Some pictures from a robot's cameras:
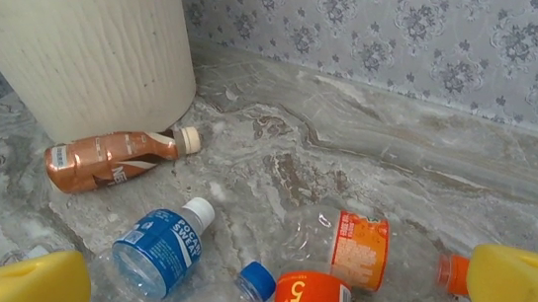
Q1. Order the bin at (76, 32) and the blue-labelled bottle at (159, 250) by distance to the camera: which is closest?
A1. The blue-labelled bottle is closer.

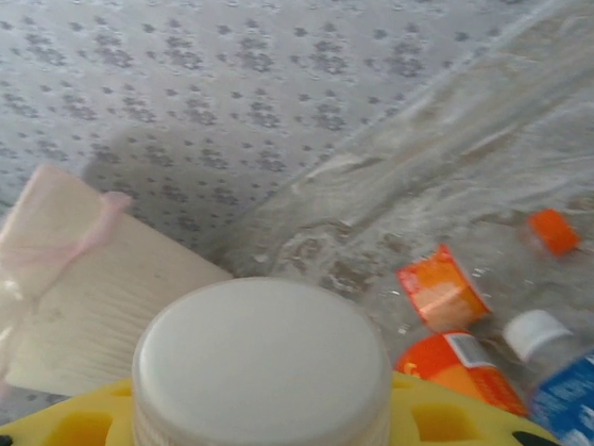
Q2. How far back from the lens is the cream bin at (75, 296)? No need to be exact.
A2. 409 mm from the camera.

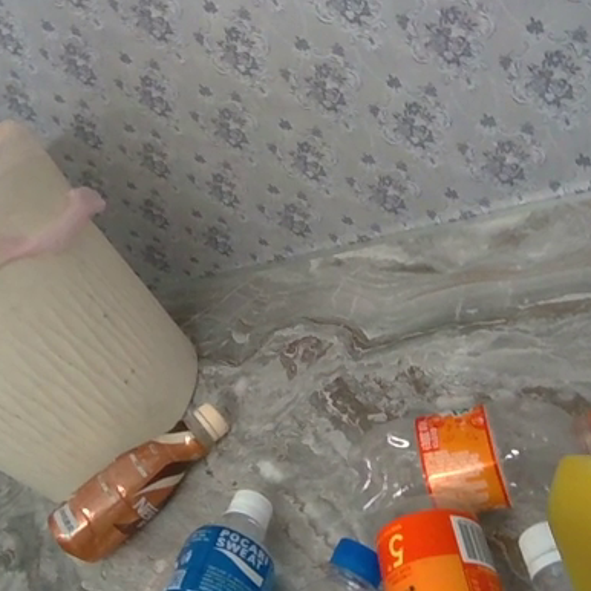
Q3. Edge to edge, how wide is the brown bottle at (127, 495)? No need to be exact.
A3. Around 56 mm across.

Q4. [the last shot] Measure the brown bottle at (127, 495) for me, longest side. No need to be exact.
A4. I make the brown bottle at (127, 495) about 165 mm.

